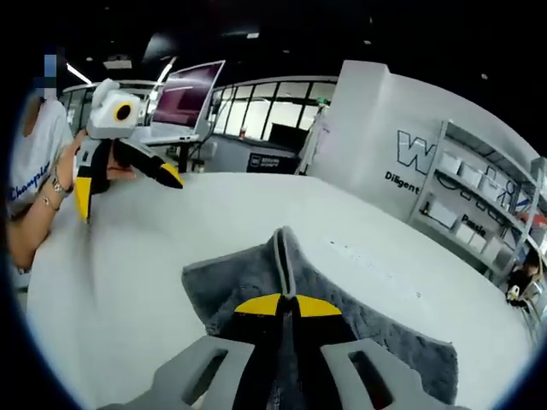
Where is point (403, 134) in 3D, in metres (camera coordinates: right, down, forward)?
(1.643, -1.073, 1.897)

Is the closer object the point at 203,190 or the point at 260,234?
the point at 260,234

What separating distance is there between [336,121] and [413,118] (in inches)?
45.54

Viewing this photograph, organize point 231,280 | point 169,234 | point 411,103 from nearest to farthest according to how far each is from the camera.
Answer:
point 231,280 → point 169,234 → point 411,103

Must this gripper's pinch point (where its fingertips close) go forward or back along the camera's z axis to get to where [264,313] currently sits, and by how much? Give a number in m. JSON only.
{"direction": "back", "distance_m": 0.045}

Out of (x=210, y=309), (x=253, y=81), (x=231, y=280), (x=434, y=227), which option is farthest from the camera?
(x=253, y=81)

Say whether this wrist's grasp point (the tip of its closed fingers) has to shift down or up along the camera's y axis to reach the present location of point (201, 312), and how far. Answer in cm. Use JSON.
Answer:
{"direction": "down", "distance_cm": 4.9}

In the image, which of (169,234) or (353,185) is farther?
(353,185)

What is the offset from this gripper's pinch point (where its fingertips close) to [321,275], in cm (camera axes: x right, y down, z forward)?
(4.5, 3.6, 12.1)

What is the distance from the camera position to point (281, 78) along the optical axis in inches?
134.91

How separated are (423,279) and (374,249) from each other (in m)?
0.16

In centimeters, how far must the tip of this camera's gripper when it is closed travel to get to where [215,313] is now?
10.0

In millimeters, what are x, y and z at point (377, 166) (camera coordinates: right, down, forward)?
(1307, -641, 2222)

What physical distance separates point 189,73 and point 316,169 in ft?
7.84

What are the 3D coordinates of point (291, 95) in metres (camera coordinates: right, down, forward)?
(0.171, -2.693, 3.496)

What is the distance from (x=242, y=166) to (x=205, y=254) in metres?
2.07

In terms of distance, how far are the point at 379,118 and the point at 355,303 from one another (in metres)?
2.61

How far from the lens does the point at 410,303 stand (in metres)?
0.24

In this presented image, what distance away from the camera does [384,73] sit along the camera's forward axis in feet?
5.52

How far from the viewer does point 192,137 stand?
42.6cm

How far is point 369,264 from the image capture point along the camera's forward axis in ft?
1.11

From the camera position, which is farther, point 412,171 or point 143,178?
point 412,171

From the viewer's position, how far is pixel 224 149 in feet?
7.70

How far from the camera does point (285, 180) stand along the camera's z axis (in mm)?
789

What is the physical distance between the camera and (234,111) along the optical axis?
4753 mm

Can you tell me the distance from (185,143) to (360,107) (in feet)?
8.14

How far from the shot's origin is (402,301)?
244mm
